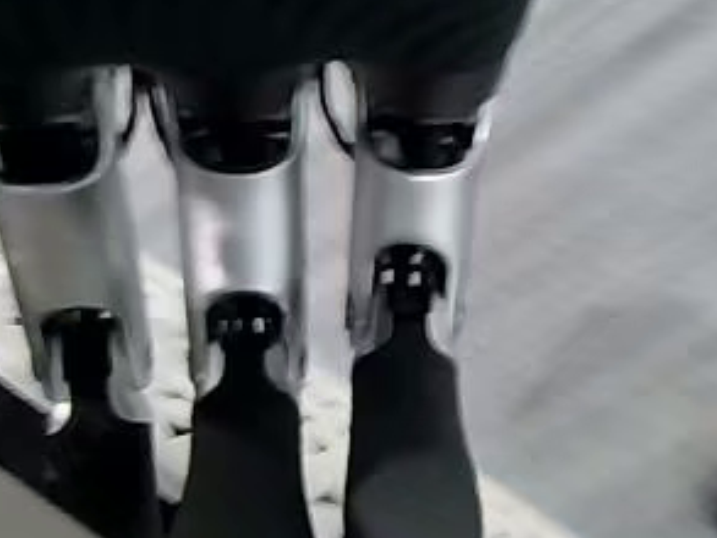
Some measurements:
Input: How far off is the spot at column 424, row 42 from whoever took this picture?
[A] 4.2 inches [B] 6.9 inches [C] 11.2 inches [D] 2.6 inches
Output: [D]
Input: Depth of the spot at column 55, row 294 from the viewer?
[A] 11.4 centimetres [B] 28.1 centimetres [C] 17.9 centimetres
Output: [A]
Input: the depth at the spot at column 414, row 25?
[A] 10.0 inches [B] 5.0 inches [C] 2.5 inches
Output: [C]
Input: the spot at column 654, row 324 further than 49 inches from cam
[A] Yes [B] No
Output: [B]
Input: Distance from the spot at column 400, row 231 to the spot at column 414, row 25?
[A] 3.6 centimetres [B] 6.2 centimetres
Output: [B]
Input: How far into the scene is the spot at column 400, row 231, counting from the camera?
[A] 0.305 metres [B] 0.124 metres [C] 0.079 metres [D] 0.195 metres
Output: [B]
